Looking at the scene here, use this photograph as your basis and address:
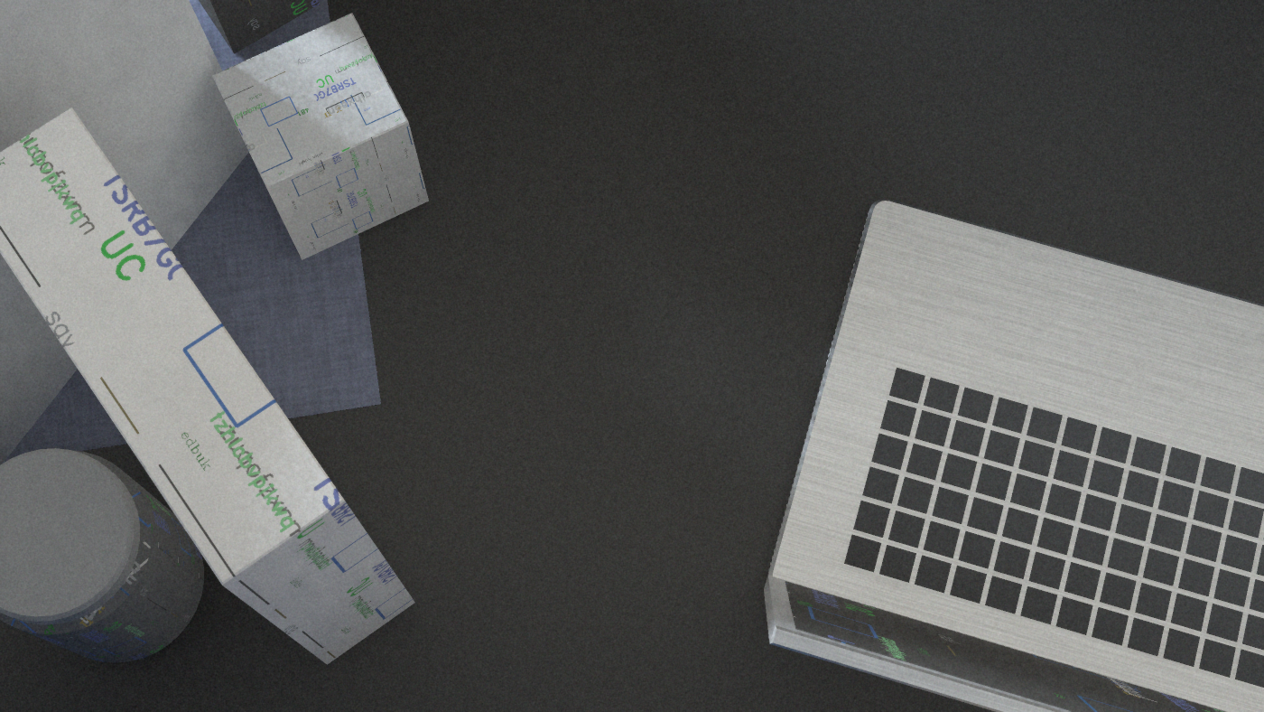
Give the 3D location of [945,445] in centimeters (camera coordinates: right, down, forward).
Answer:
(16.7, 4.7, 97.4)

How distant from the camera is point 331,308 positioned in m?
1.001

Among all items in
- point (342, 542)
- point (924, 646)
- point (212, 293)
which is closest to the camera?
point (342, 542)

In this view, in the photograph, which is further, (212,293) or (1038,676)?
(212,293)

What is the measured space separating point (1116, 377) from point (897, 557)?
0.157 metres

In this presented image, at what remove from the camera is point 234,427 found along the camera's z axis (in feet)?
2.303

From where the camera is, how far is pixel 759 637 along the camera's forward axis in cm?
95.7

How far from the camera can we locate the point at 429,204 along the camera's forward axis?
3.344 ft

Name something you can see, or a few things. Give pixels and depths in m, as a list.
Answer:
- box (187,396): 0.705 m
- laptop (1030,480): 0.969 m

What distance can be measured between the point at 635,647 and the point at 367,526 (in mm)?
156

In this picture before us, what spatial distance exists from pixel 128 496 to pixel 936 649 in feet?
1.229

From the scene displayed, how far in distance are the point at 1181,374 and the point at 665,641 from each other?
1.029 feet

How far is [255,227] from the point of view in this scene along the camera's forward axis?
1013 millimetres

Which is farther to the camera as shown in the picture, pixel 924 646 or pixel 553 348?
pixel 553 348

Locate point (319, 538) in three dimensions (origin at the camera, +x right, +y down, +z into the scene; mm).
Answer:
(-123, 72, 720)

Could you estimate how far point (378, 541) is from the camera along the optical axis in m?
0.967

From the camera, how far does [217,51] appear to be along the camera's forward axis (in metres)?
1.042

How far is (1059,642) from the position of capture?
946mm
